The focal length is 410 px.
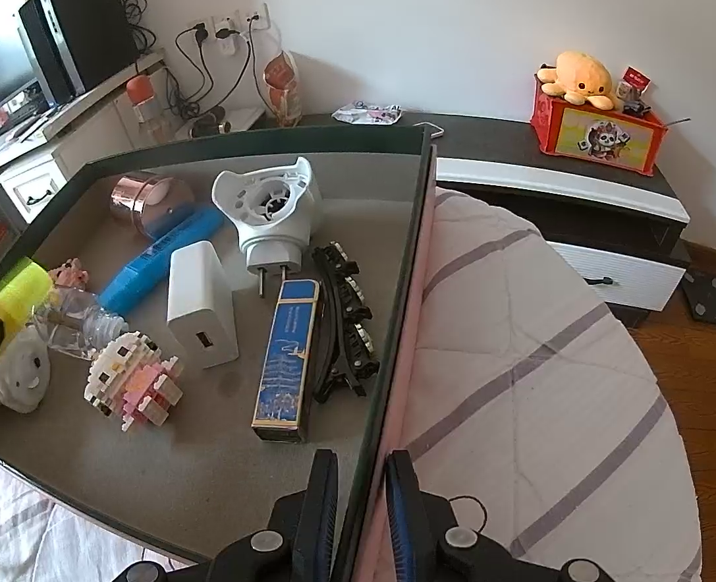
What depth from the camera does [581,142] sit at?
0.861m

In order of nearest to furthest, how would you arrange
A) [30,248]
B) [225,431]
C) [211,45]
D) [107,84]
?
[225,431] → [30,248] → [107,84] → [211,45]

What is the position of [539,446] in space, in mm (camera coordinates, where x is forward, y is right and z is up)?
(146, 75, -61)

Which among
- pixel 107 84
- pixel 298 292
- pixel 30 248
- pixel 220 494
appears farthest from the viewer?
pixel 107 84

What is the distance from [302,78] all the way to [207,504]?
120.4 cm

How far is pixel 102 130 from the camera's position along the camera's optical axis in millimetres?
868

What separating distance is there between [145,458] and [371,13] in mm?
1139

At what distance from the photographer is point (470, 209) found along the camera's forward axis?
255 mm

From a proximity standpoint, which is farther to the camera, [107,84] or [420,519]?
[107,84]

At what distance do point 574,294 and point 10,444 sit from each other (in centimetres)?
33.8

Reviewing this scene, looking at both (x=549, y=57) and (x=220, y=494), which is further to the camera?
(x=549, y=57)

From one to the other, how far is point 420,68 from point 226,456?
3.734 feet

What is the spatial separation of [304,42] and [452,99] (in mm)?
450

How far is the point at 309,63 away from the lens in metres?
1.054

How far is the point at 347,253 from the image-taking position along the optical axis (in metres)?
0.232

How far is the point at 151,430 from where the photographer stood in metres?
0.166

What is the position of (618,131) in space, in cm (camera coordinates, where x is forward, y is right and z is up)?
(80.2, 63.1, 42.5)

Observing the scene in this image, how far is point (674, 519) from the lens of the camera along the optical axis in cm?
11.4

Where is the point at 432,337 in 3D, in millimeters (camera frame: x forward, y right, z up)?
(188, 35, -21)

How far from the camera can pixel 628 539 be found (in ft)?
0.368

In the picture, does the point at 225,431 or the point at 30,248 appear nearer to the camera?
the point at 225,431

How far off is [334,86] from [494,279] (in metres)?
1.086

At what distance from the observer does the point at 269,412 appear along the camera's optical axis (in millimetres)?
154
